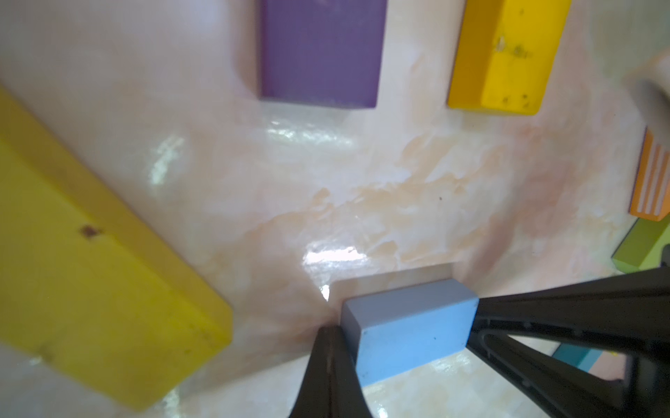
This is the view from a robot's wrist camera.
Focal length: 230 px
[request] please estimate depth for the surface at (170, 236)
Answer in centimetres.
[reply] Roughly 6.4 cm.
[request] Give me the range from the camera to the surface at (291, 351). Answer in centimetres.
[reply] Somewhere near 9.2 cm.
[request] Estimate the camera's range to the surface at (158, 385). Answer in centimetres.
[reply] Maybe 6.3 cm.
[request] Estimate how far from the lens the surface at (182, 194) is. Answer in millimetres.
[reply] The camera is 62 mm from the surface at (182, 194).
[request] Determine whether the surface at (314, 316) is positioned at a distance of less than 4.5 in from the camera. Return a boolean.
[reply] true
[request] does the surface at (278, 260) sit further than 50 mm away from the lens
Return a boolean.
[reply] true
